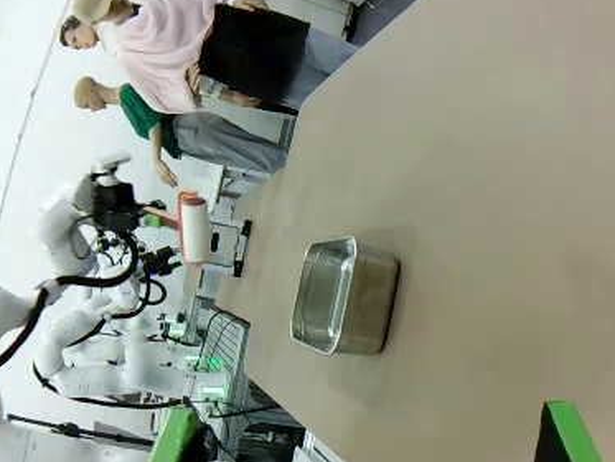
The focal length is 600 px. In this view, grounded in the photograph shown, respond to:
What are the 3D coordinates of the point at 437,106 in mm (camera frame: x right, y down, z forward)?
(138, -136, 627)

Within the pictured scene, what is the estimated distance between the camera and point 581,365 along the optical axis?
336 mm

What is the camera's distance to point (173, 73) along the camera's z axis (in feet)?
7.029

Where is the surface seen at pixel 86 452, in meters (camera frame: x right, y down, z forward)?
(-0.397, 0.380, 0.958)

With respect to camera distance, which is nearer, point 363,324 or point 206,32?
point 363,324

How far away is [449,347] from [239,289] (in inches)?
86.96

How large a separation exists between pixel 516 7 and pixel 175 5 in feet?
5.787

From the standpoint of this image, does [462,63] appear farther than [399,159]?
No

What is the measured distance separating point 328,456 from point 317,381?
0.335 metres

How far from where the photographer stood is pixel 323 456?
1059 mm

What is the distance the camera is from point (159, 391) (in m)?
2.166

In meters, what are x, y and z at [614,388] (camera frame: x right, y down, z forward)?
(0.175, 0.090, 0.305)

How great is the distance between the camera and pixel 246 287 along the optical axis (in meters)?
2.507

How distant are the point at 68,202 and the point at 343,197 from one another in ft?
2.019

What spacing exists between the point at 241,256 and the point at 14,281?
2.311 metres

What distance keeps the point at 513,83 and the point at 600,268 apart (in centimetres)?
21.6

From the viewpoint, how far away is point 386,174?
0.721 meters

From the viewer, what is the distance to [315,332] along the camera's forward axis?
74.6 centimetres

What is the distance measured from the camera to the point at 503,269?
44.2cm

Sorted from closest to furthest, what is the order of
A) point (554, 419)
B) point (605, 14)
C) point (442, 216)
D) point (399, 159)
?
point (554, 419) → point (605, 14) → point (442, 216) → point (399, 159)

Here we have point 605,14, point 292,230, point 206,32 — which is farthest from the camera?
point 206,32

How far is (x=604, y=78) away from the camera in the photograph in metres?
0.376

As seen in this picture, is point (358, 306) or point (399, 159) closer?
point (358, 306)
